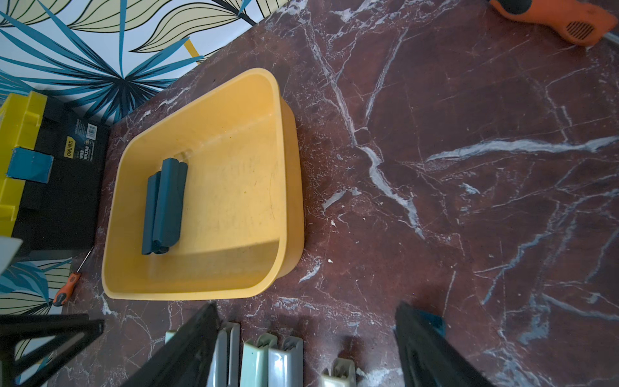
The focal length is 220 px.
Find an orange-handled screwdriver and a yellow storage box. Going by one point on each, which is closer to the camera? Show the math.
Orange-handled screwdriver: pixel (63, 294), depth ~ 52.2 cm
Yellow storage box: pixel (230, 133), depth ~ 36.8 cm
Comparison: 36.8 < 52.2
Closer: yellow storage box
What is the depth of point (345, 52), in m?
0.300
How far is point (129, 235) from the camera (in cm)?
38.5
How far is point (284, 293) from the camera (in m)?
0.270
